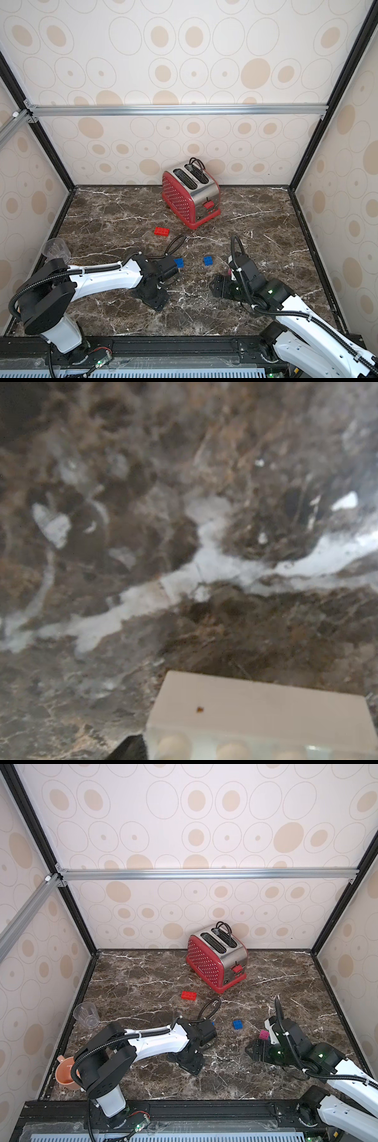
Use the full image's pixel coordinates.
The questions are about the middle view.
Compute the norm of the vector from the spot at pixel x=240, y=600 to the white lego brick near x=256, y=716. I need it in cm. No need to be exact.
Close to 3 cm.
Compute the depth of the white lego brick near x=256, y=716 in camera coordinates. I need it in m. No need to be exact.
Maybe 0.08 m.
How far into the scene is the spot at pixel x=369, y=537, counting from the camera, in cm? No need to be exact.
6 cm or so.
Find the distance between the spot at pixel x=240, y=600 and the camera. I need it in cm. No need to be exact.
Looks like 8 cm.
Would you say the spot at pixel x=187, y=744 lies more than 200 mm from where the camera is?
No
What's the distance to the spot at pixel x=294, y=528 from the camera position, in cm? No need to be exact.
Roughly 7 cm.
